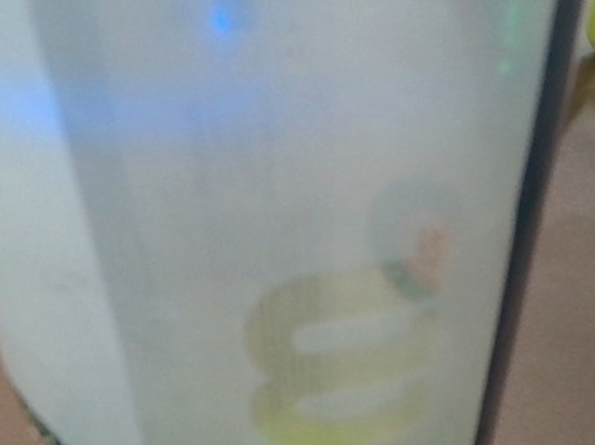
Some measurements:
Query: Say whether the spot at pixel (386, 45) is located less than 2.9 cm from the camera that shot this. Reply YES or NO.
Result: NO
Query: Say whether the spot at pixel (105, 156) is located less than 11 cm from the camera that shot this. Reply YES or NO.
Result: YES
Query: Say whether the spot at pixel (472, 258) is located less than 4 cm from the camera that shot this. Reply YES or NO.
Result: NO
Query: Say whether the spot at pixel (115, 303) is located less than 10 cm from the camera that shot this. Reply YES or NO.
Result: YES
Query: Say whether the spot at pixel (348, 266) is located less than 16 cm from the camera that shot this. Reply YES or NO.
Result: YES
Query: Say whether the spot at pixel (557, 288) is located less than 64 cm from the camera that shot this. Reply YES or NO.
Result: YES
